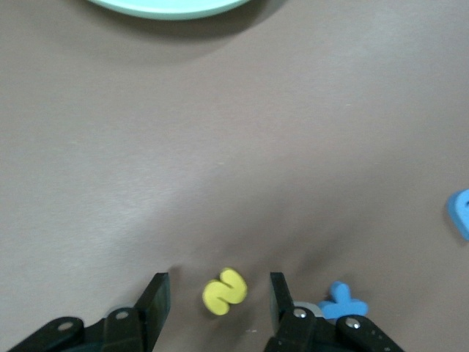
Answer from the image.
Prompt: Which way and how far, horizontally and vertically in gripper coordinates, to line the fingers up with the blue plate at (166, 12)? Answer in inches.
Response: Left: 1.2 inches, then up: 6.3 inches

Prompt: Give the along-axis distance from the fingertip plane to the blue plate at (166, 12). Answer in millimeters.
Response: Around 18 millimeters

